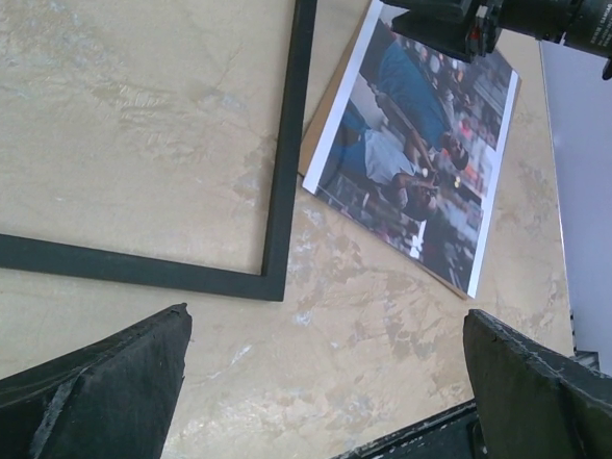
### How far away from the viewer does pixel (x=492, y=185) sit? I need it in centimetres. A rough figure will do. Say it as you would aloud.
Sixty-four centimetres

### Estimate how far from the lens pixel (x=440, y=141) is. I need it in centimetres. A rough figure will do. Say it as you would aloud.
Fifty-eight centimetres

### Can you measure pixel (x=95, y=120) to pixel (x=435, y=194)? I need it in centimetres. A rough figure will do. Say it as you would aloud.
Thirty-nine centimetres

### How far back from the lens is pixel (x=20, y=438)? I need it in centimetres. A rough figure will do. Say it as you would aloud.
Seven centimetres

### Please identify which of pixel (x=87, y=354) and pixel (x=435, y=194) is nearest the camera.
Pixel (x=87, y=354)

